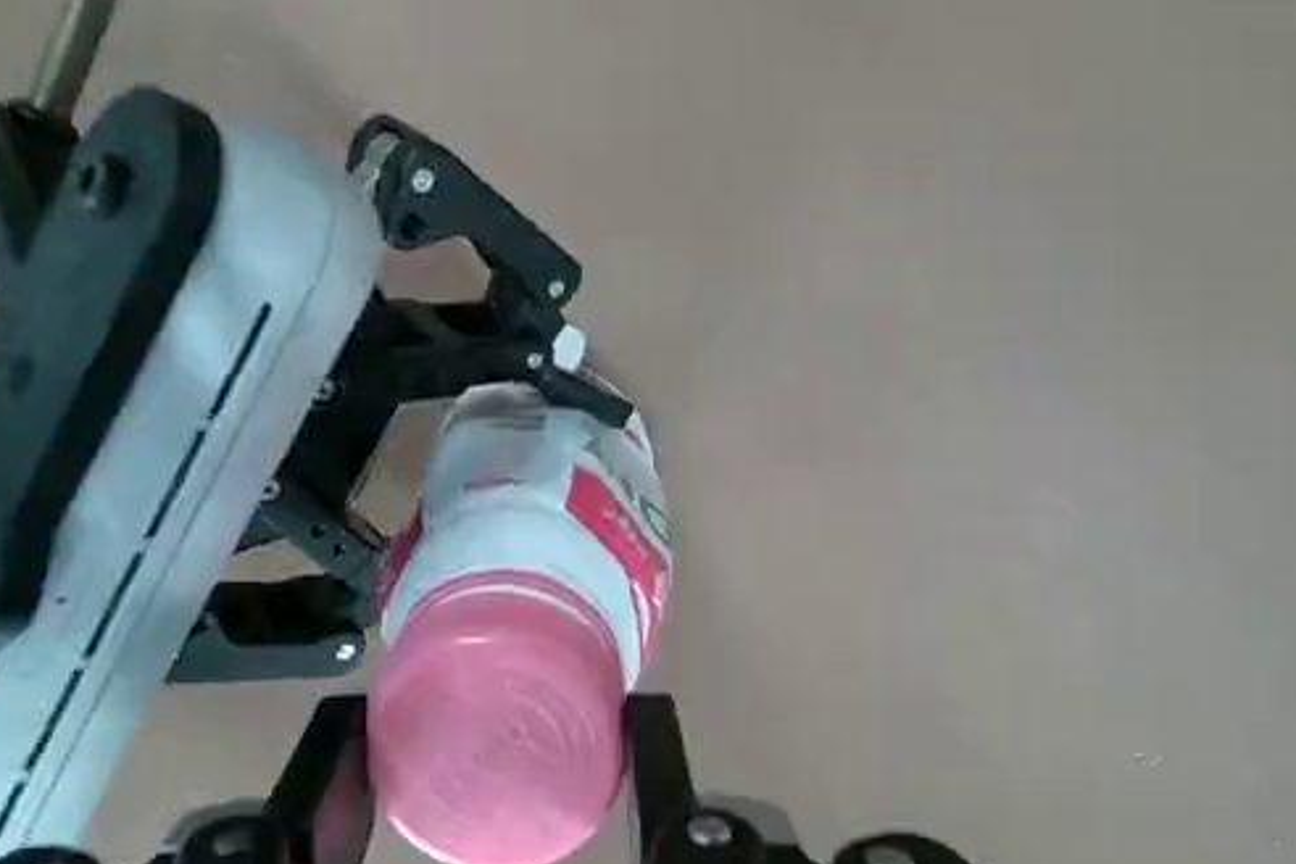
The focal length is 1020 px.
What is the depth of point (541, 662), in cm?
14.6
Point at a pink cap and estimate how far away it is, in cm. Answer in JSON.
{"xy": [499, 688], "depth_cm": 14.5}
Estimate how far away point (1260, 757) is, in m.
0.35
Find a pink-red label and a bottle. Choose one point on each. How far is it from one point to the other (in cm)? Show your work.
Pink-red label: at (599, 507), depth ≈ 19.7 cm
Bottle: at (530, 565), depth ≈ 17.0 cm
Difference across the image ≈ 1.4 cm
Depth difference = 19.7 − 17.0 = 2.7 cm
Total distance = √(difference across the image² + depth difference²) = √(1.4² + 2.7²) = 3.0 cm
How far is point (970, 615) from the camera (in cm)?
35.0
